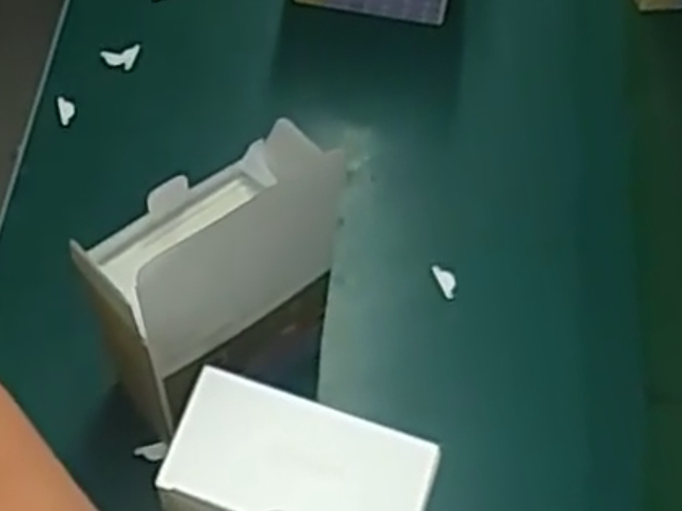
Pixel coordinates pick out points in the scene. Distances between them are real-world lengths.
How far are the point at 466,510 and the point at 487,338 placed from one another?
0.11 m

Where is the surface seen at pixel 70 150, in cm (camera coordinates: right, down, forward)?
(-20.0, -7.8, 78.4)

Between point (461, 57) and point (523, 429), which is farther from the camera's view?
point (461, 57)

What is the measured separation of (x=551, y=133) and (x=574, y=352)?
165 millimetres

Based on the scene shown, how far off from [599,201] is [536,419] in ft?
0.51

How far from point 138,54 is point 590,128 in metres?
0.34

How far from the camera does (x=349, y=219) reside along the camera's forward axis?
760 millimetres

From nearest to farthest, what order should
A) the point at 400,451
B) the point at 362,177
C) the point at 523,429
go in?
the point at 400,451
the point at 523,429
the point at 362,177

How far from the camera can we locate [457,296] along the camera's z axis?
73.4cm

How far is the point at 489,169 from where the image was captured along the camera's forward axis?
773mm

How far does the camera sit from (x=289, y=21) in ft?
2.77

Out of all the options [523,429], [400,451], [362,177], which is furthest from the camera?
[362,177]

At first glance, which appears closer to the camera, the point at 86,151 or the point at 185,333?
the point at 185,333

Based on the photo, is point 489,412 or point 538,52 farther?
point 538,52

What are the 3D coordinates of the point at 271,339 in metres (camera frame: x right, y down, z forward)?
(-0.040, 0.049, 0.630)

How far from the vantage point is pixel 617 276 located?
715 millimetres

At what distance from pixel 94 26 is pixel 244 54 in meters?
0.12

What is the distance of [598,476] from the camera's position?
69.1 cm

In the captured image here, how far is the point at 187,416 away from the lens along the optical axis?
1.684 ft

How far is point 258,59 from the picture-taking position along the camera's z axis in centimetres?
82.8

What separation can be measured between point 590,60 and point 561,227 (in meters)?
0.15

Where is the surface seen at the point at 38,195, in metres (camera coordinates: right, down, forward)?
(-0.227, -0.045, 0.795)

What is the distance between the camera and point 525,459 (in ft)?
2.27
